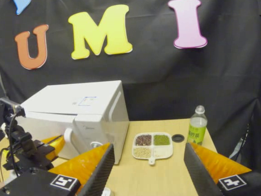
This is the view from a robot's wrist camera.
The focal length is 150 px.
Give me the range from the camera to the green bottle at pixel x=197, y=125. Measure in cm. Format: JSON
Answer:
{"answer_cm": 43.2}
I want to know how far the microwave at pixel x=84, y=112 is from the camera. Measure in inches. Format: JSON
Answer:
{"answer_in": 16.6}
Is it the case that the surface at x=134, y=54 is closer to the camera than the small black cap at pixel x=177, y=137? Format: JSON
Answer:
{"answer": false}
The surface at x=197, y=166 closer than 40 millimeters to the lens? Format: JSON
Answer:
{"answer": false}
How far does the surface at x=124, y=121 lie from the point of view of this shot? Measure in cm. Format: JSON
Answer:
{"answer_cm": 63.3}
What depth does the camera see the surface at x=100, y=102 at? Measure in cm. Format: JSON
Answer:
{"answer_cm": 47.2}
